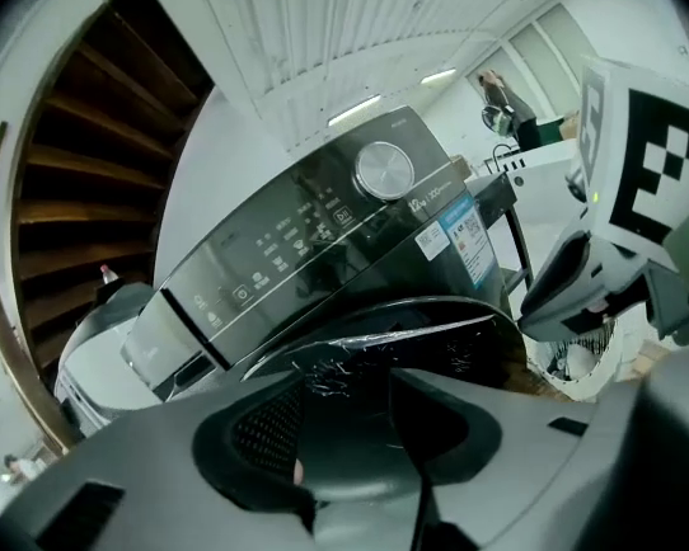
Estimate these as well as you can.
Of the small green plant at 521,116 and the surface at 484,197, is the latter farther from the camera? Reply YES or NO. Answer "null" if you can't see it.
null
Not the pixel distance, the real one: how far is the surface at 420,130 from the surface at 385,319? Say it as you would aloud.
twenty-five centimetres
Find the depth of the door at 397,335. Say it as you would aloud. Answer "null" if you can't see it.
nineteen centimetres
